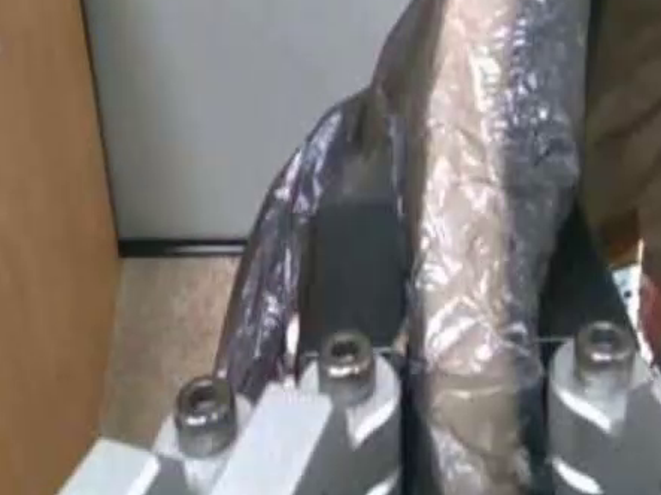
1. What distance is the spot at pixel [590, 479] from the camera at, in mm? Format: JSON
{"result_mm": 98}
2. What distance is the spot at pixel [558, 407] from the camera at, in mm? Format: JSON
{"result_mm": 97}
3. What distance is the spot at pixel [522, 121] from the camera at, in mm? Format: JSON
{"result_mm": 110}
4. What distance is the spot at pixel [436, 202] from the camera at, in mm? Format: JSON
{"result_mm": 110}
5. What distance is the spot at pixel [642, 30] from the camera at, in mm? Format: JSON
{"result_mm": 198}
